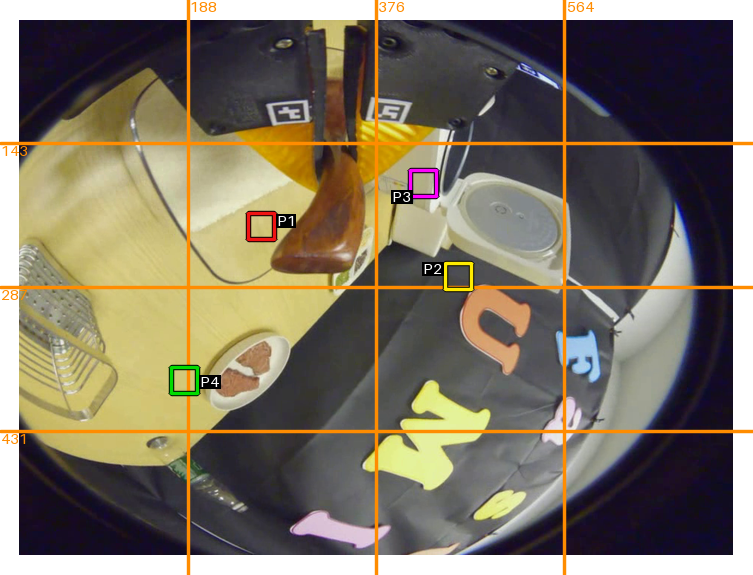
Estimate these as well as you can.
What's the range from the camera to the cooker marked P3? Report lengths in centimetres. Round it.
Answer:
26 cm
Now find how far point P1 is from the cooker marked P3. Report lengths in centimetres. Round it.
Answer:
21 cm
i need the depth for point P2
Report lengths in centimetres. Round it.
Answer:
80 cm
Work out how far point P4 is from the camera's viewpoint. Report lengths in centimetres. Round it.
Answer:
26 cm
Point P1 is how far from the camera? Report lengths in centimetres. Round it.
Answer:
27 cm
